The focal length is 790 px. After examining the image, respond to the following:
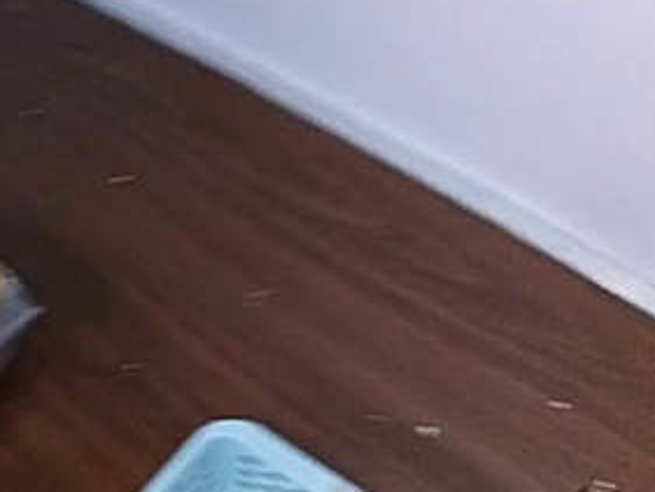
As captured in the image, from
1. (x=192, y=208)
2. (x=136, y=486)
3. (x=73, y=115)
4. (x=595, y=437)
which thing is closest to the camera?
(x=136, y=486)

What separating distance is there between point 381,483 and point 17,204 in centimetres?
31.9

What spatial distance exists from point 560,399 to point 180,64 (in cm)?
40.0

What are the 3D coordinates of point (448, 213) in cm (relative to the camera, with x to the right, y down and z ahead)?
(8.6, -2.2, 55.9)

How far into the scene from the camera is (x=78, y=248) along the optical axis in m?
0.520

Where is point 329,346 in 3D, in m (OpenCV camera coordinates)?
(0.002, 0.062, 0.489)

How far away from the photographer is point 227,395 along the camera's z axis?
0.464 metres

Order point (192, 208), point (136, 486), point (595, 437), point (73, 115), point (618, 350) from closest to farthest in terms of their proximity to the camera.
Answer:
1. point (136, 486)
2. point (595, 437)
3. point (618, 350)
4. point (192, 208)
5. point (73, 115)

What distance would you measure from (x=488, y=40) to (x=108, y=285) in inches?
11.58

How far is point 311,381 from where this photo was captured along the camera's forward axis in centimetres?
47.4

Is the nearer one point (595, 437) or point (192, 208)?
point (595, 437)

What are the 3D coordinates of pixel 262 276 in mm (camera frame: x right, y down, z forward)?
(-42, 20, 516)

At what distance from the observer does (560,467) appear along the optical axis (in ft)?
1.470

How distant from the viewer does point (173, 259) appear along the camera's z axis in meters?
0.519

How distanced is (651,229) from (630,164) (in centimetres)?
5.1

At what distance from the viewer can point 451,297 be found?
20.31 inches

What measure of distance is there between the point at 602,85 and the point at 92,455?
37.5cm

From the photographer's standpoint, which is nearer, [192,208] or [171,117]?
[192,208]

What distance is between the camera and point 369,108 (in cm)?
60.2

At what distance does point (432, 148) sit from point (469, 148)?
0.032 meters

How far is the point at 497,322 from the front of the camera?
50.6cm

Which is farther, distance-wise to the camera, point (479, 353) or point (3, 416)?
point (479, 353)

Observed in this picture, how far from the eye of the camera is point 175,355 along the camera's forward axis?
47.8cm
